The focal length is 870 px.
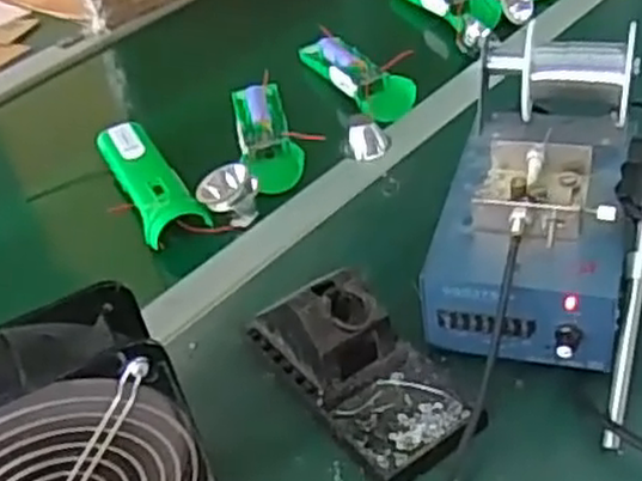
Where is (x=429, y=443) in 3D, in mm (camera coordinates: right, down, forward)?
(61, 114, 485)

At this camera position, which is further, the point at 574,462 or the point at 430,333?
the point at 430,333

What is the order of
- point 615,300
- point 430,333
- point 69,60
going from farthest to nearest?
point 69,60
point 430,333
point 615,300

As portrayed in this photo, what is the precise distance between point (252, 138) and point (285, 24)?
0.38 metres

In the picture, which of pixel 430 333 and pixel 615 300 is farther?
pixel 430 333

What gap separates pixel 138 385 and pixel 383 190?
12.64 inches

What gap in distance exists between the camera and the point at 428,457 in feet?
1.58

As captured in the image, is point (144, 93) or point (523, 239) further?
point (144, 93)

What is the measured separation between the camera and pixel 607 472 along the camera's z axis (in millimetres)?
467

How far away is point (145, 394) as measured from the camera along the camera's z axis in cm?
39.7

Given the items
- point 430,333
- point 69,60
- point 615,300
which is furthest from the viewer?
point 69,60

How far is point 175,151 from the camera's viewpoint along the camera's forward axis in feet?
3.39

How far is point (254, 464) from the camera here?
0.51 metres

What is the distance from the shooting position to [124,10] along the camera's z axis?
3.022 feet

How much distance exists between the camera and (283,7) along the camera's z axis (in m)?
1.04

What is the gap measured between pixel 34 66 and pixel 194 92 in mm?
183

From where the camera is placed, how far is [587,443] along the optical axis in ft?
1.59

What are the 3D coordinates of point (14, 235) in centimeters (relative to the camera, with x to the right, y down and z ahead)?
(-34.0, -0.5, 99.0)

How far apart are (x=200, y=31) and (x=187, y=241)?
396 mm

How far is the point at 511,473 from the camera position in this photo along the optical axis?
1.562 ft

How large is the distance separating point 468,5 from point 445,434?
46.6 centimetres

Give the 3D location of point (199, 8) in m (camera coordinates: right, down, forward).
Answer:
(-0.134, -0.254, 0.982)

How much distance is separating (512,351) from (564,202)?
93mm
